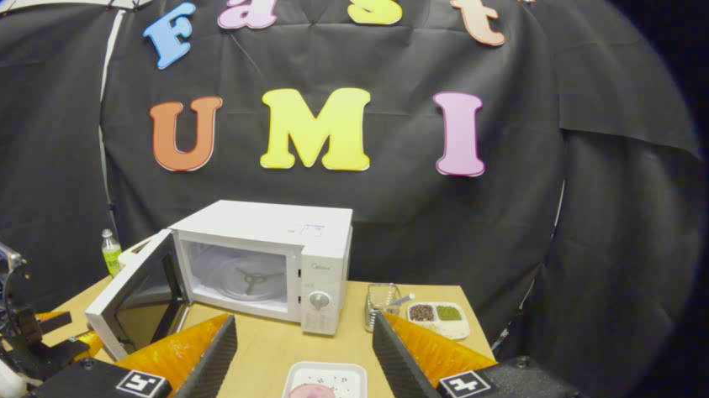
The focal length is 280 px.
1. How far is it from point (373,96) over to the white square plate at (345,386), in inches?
35.5 inches
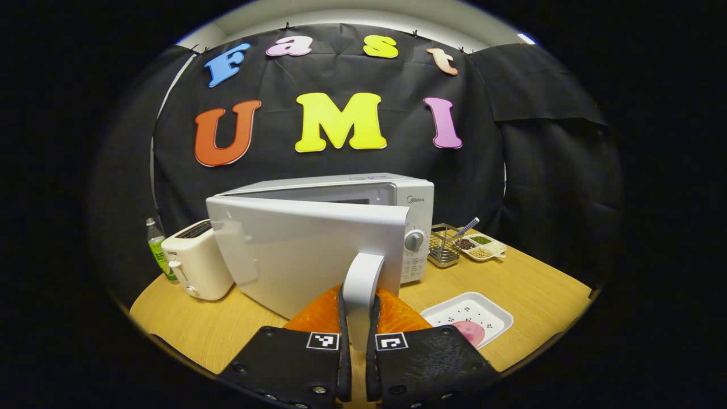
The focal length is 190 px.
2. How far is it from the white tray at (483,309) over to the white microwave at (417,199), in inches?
10.8 inches
